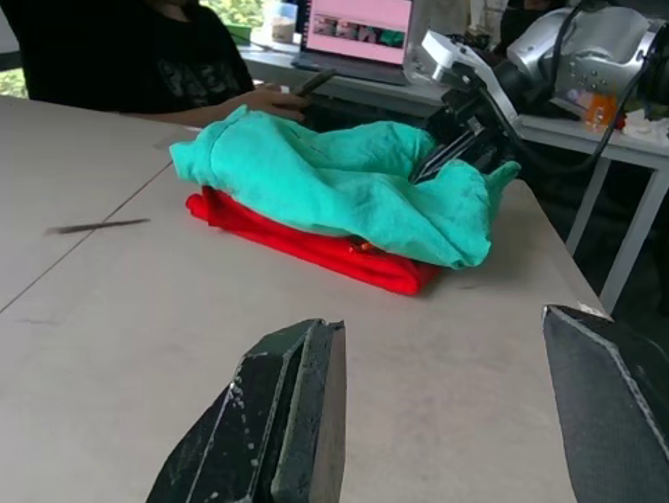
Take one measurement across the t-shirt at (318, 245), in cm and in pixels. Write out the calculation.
Real span ~ 19.2 cm
Opposite edges: (187, 197), (427, 285)
Span in pixels = sqrt((427 - 187)**2 + (285 - 197)**2) = 256 px
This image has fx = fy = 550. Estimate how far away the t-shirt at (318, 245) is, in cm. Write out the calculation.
Depth = focal length * real span / span in pixels = 550 * 19.2 / 256 = 41.2 cm
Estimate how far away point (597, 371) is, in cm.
7.7
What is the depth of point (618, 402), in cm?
7.0
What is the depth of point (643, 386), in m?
0.07
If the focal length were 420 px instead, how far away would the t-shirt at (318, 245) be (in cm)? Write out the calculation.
Depth = focal length * real span / span in pixels = 420 * 19.2 / 256 = 31.5 cm
